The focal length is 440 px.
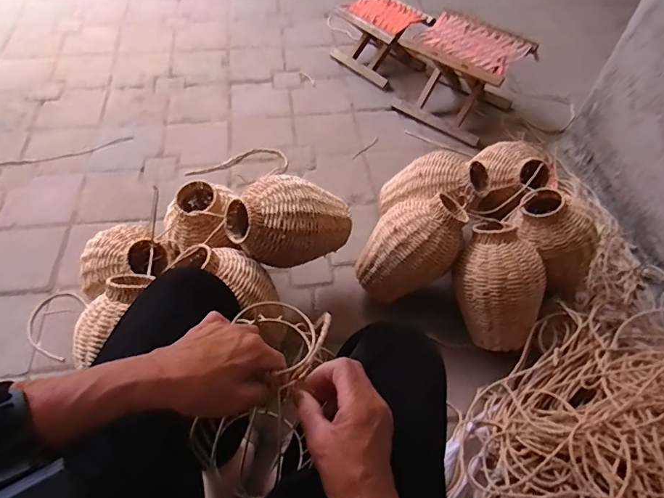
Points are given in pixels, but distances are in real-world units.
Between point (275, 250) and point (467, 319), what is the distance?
0.434 metres

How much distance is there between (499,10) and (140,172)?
5.784 ft

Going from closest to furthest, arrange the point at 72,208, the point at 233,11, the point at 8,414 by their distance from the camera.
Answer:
the point at 8,414
the point at 72,208
the point at 233,11

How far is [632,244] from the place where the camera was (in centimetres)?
119.1

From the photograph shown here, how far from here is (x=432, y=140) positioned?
1.419m

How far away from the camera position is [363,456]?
33.4cm

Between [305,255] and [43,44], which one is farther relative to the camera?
[43,44]

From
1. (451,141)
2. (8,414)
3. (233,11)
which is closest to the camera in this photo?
(8,414)

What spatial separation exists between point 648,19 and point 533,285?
2.452ft

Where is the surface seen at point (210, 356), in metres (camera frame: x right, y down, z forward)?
(-0.090, 0.081, 0.325)

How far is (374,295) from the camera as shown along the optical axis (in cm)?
98.1

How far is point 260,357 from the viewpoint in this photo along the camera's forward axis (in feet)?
1.152

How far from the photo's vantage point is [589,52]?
1609 millimetres

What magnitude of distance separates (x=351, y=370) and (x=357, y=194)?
939 mm

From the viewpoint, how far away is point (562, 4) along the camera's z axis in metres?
1.995

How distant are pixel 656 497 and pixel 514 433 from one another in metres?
0.217

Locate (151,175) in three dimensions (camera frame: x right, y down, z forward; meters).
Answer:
(-0.529, -0.215, 1.294)

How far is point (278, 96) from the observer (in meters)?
1.558

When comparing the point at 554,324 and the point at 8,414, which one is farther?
the point at 554,324

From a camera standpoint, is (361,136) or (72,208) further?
(361,136)

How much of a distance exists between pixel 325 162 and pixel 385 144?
0.674 ft

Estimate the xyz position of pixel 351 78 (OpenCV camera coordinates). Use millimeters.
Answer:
(71, -621, 1634)

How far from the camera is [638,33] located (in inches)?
44.37
